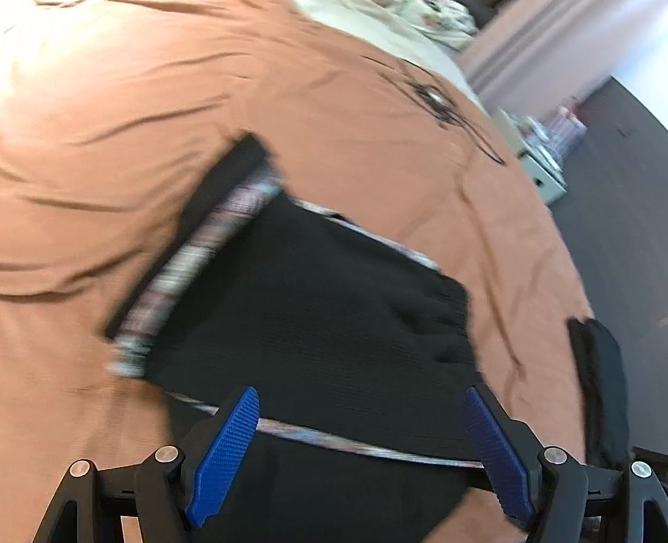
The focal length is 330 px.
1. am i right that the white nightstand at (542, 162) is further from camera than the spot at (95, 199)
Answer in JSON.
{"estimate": true}
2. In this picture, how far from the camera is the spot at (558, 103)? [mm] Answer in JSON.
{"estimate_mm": 1293}
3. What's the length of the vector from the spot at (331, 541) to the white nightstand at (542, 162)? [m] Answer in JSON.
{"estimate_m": 1.64}
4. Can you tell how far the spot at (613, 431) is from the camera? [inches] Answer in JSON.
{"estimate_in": 15}
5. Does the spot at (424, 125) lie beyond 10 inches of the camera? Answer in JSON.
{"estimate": true}
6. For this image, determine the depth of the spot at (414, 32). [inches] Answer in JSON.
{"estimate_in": 39}
